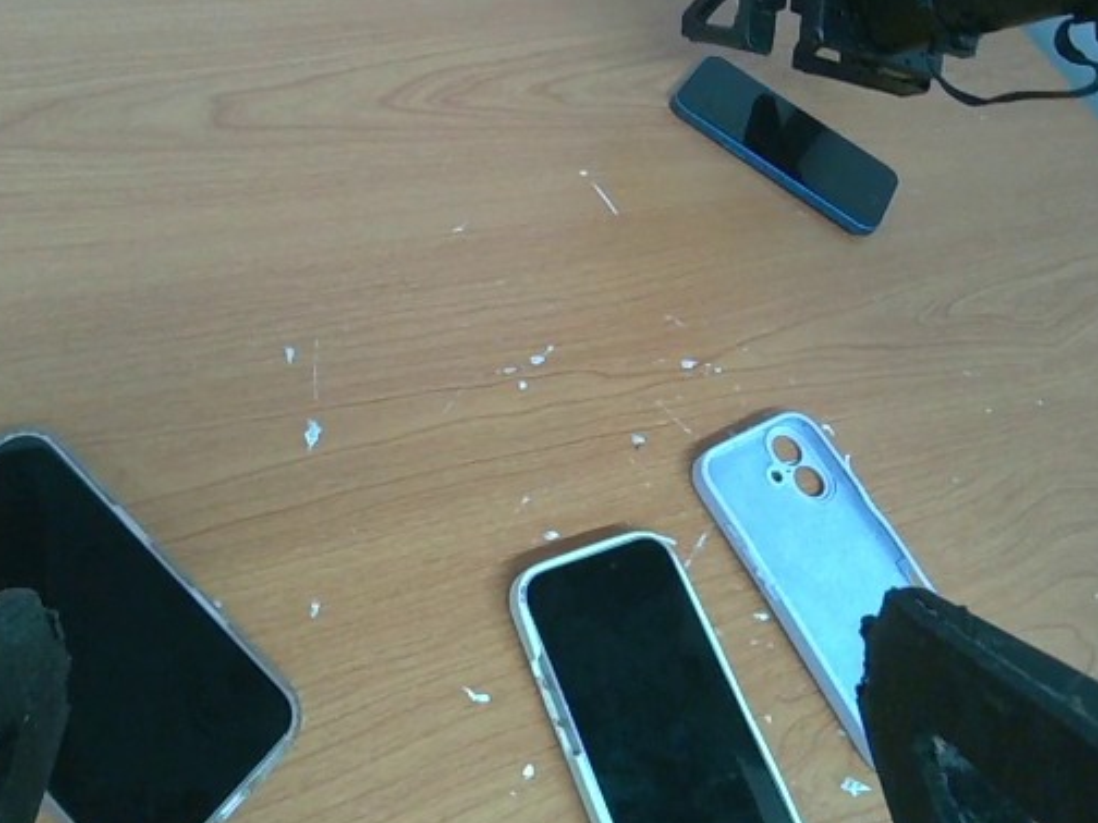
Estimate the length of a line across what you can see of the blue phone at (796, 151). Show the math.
True span: about 14.7 cm
Edges: (686, 78), (885, 211)
Span in the image = sqrt((885 - 686)^2 + (211 - 78)^2) = 239 px
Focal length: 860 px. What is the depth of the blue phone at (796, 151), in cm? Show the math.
Depth = focal length * true span / span in the image = 860 * 14.7 / 239 = 52.9 cm
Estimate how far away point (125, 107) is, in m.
0.41
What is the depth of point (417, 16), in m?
0.51
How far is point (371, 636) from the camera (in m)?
0.32
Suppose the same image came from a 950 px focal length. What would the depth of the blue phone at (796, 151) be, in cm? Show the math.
Depth = focal length * true span / span in the image = 950 * 14.7 / 239 = 58.4 cm
